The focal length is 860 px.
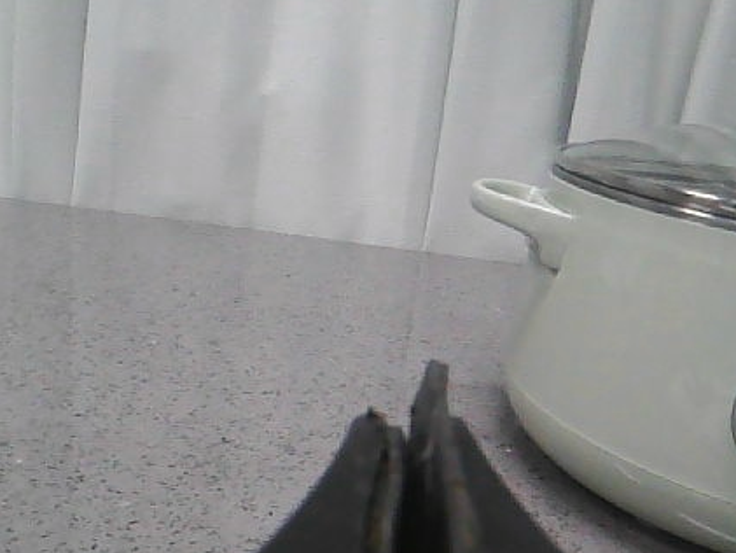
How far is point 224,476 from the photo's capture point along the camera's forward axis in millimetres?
350

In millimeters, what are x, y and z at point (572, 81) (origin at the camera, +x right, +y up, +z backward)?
(183, 174, -760)

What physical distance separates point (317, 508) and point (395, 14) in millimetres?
692

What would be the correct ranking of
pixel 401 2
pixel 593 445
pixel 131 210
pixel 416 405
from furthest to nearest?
pixel 131 210, pixel 401 2, pixel 593 445, pixel 416 405

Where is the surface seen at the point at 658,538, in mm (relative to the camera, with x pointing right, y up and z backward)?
(117, -105, -340)

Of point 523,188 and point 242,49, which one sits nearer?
point 523,188

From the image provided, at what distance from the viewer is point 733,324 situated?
0.292 metres

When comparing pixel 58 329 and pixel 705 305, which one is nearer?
pixel 705 305

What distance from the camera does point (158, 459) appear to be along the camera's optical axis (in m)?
0.358

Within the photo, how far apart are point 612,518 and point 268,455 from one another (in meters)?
0.147

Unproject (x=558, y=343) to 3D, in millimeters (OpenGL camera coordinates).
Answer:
(79, -28, -351)

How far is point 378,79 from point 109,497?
1.678 ft

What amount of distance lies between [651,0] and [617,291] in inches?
19.40

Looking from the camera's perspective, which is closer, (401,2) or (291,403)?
(291,403)

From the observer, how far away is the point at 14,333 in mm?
476

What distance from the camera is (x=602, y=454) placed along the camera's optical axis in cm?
33.0

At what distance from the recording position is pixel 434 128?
2.512ft

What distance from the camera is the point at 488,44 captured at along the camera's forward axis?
0.742 metres

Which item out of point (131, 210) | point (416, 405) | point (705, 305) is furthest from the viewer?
point (131, 210)

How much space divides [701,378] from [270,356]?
25.7 cm

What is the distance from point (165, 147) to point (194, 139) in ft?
0.088

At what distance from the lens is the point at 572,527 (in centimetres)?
34.0

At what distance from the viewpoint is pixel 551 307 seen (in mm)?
359
